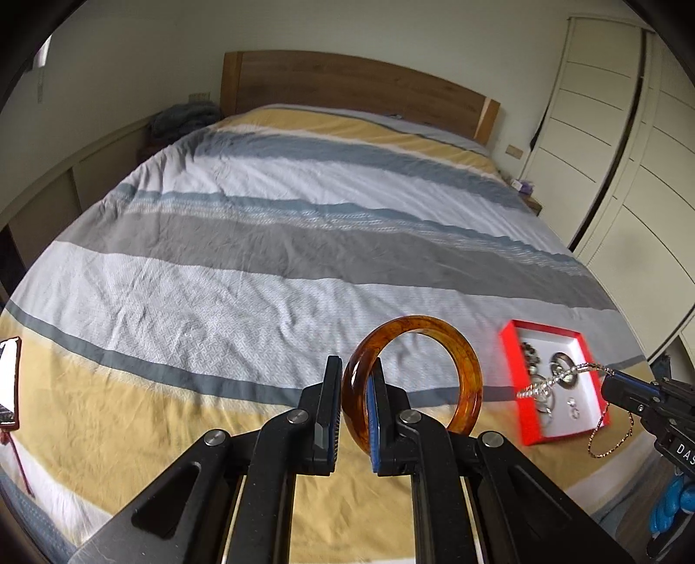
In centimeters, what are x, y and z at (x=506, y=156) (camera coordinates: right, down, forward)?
(122.1, -111.1, 167.3)

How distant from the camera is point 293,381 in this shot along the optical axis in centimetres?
28.6

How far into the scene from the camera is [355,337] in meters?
0.342

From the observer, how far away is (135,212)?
43.8 centimetres

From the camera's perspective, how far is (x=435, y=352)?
348 mm

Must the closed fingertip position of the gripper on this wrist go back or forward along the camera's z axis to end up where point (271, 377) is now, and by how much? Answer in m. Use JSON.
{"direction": "forward", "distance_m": 0.153}

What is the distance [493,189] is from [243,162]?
1063 millimetres

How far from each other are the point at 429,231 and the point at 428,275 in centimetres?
16.9

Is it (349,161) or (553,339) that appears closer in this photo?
(553,339)

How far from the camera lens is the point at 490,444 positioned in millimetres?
61

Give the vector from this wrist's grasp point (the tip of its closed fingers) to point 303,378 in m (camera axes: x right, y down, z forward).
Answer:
(-0.056, 0.059, 0.159)

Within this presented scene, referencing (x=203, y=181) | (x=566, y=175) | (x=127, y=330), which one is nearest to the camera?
(x=127, y=330)

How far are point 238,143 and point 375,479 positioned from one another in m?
1.140

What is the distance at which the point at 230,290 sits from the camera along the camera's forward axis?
0.355 meters

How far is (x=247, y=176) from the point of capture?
64.5 centimetres

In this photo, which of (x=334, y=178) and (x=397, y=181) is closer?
(x=334, y=178)

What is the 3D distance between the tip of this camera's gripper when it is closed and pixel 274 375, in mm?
186

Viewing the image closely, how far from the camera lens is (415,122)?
4.647 ft

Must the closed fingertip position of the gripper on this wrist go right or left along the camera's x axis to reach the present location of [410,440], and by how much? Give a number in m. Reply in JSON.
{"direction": "right", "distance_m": 0.017}

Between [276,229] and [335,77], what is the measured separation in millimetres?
1424

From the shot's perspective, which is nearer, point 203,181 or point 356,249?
point 356,249

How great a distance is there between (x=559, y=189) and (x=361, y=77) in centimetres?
155.7

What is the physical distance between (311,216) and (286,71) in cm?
139.7

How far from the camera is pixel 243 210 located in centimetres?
51.8

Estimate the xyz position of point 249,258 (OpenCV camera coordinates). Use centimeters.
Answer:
(-17.0, -6.1, 41.3)

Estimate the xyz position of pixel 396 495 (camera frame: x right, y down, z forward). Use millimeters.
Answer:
(43, 197, 208)

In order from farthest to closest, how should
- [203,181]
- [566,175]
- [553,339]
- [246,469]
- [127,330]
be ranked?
[566,175], [203,181], [553,339], [127,330], [246,469]
